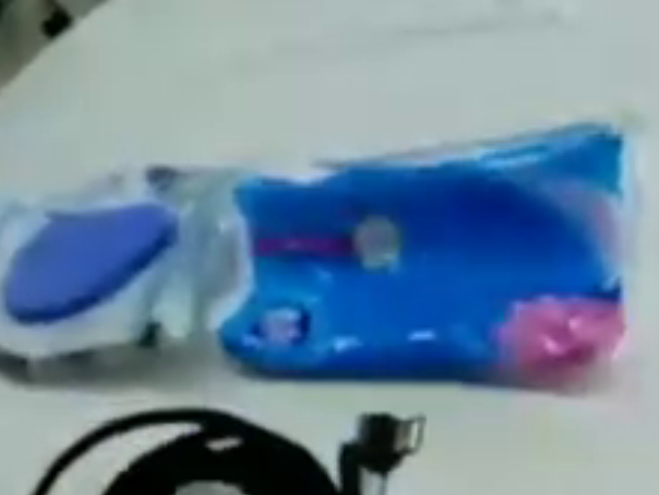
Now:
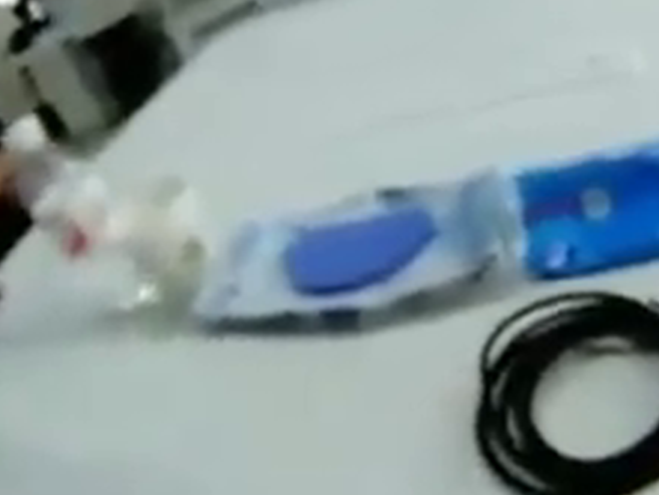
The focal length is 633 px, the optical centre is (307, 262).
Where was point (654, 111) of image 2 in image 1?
[569, 82]
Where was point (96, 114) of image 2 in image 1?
hidden
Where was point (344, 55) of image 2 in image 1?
out of view
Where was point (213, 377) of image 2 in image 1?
out of view
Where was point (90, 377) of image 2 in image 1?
out of view
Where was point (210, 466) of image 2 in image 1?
out of view
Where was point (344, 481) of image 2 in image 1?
out of view
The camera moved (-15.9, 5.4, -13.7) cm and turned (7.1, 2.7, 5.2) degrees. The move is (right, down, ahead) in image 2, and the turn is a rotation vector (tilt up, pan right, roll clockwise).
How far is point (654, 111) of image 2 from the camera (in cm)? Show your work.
Same point in image 1: (569, 82)
Lens distortion: too large to triangulate
Estimated depth ≈ 41.2 cm
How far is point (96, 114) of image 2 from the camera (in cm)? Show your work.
Same point in image 1: hidden, so can't triangulate
Estimated depth ≈ 439.9 cm
